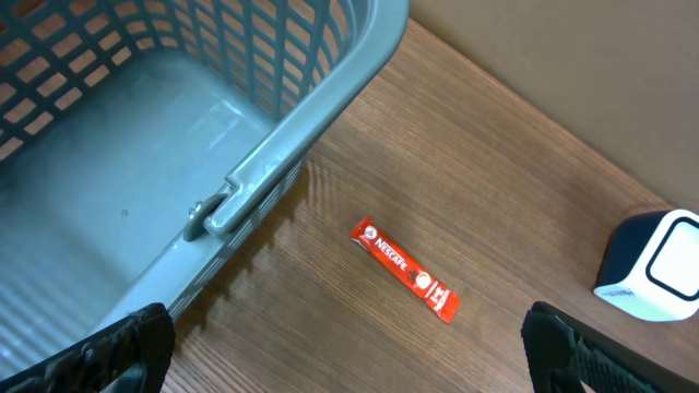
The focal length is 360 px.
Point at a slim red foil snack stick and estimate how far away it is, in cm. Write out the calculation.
Position in the image: (442, 300)
Endpoints: (357, 224), (454, 312)
Size in the image = sqrt((454 - 357)^2 + (312 - 224)^2) = 131 px
Actual size ≈ 15.6 cm
Distance from the camera = focal length * actual size / size in the image = 360 * 15.6 / 131 = 42.9 cm
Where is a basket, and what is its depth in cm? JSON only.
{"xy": [173, 97], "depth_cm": 41.6}
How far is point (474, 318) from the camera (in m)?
0.426
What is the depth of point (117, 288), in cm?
36.1
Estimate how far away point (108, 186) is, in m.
0.382
